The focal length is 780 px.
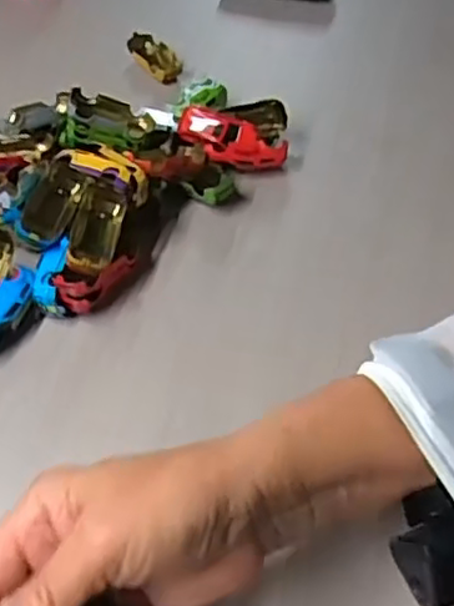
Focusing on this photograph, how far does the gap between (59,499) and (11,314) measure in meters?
0.185

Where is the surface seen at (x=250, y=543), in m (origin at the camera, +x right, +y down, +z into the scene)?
(0.009, 0.095, 0.320)

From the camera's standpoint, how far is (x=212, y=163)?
0.557 m

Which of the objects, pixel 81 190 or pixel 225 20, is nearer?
pixel 81 190

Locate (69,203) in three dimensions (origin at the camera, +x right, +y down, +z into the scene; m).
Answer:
(-0.108, -0.068, 0.525)

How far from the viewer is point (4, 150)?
58.4 cm

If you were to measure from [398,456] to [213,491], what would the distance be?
87 millimetres

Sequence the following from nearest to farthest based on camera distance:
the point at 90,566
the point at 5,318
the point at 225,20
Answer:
the point at 90,566
the point at 5,318
the point at 225,20

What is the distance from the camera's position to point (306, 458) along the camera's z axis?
331 millimetres

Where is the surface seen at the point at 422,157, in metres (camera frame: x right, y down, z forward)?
(0.152, -0.113, 0.603)

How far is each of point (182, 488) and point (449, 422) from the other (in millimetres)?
123

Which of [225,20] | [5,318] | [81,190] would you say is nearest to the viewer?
[5,318]

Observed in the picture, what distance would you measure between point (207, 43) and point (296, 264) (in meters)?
0.313

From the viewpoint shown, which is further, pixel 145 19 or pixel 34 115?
pixel 145 19

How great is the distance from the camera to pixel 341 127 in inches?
23.75

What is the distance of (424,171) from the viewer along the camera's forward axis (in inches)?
23.70

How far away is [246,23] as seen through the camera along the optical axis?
728 millimetres

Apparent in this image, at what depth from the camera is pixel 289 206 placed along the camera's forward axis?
567 millimetres

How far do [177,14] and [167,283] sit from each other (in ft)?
1.173

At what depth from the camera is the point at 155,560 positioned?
295mm

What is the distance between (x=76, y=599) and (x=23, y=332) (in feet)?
0.728

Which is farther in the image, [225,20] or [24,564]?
[225,20]

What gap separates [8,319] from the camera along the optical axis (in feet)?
1.551
